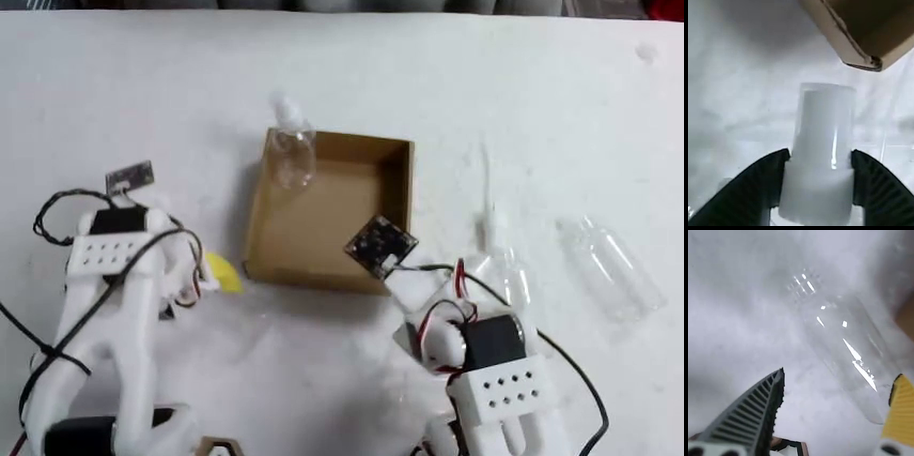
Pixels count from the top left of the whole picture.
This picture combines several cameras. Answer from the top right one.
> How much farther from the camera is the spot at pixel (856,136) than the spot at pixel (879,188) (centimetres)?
8.0
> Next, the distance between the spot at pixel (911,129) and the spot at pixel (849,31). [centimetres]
6.4
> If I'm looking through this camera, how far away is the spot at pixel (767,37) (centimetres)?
18.3
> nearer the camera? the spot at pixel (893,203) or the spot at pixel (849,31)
spot at pixel (893,203)
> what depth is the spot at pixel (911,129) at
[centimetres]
19.6
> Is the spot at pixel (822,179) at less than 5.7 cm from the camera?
no
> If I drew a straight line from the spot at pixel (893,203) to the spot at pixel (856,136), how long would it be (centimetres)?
8.9
